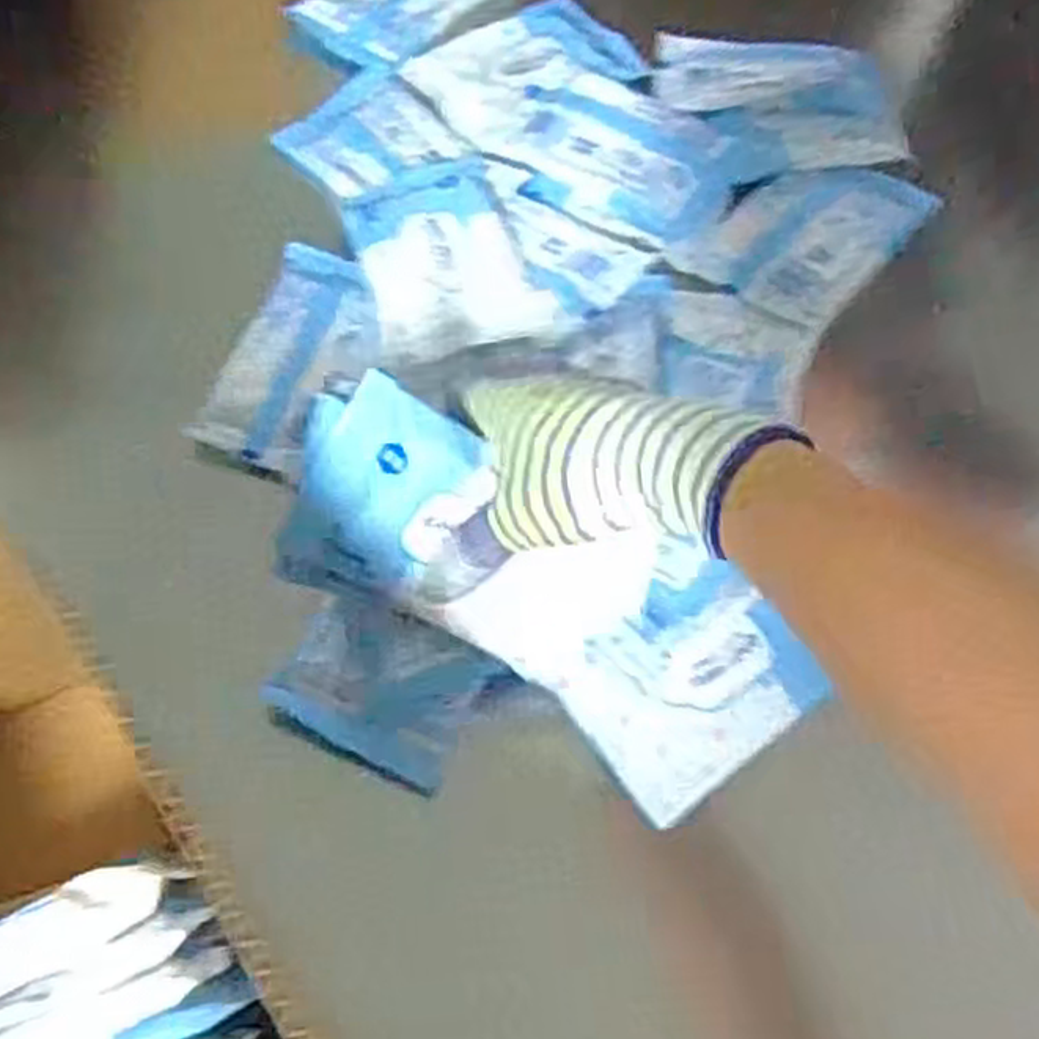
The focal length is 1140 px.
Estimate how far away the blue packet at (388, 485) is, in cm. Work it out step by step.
Endpoints: (389, 376), (389, 594)
Real size ~ 8.7 cm
Size in the image = 594 - 376 = 218 px
Depth = focal length * real size / size in the image = 1140 * 8.7 / 218 = 45.5 cm
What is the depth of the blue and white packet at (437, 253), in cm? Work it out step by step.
Endpoints: (430, 168), (486, 345)
Real size ~ 9.9 cm
Size in the image = sqrt((486 - 430)**2 + (345 - 168)**2) = 186 px
Depth = focal length * real size / size in the image = 1140 * 9.9 / 186 = 60.7 cm
